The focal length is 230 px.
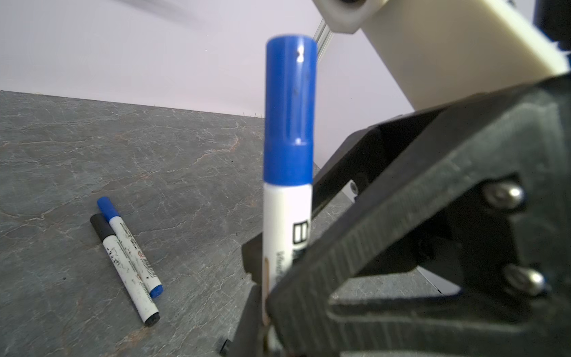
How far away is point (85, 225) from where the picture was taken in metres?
0.259

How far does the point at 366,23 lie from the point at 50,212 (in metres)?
0.351

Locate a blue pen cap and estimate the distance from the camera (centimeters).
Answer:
(289,108), 5.3 centimeters

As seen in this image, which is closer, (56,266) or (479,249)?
(479,249)

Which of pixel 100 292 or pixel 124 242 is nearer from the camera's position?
pixel 100 292

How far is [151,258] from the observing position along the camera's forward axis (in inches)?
10.66

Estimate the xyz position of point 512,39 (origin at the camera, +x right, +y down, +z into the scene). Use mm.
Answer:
(60, -34, 61)

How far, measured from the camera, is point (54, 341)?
0.618 feet

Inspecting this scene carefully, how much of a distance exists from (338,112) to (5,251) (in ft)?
2.291

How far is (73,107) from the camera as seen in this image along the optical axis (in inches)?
14.73

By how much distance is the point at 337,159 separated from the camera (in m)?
0.105

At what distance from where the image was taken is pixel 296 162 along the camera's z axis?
5.7cm

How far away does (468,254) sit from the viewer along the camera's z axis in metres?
0.069

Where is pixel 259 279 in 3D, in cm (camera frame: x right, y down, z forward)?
(-1.0, 3.7, 9.1)

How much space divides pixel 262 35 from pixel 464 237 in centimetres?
64.6

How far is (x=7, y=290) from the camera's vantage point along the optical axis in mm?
194

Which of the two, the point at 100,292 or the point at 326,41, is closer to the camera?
the point at 100,292

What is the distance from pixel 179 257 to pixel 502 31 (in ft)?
1.061
